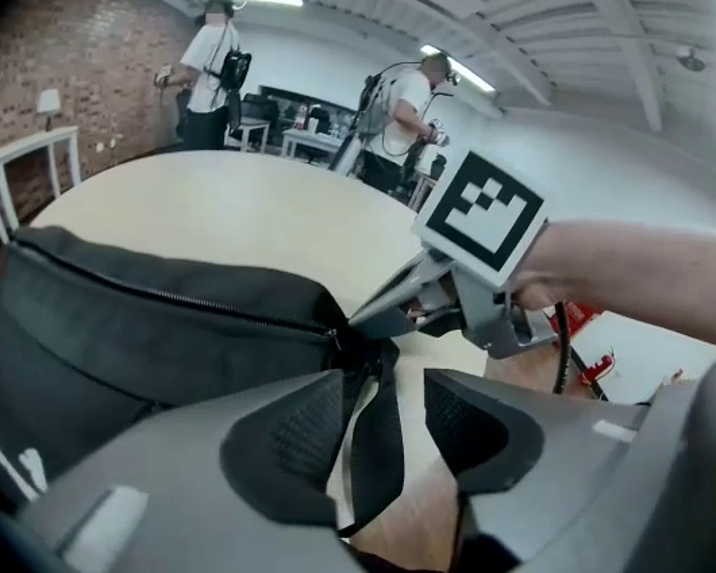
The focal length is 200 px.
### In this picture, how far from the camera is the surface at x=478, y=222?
0.11 m

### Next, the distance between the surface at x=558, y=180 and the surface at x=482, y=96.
2.20 m

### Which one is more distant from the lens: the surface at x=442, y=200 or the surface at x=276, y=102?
The surface at x=276, y=102

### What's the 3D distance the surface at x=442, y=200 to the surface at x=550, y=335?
0.15 m

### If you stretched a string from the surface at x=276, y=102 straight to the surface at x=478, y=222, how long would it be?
4.70 m

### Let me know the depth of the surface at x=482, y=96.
2.40 m

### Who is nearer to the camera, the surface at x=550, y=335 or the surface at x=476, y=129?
The surface at x=550, y=335

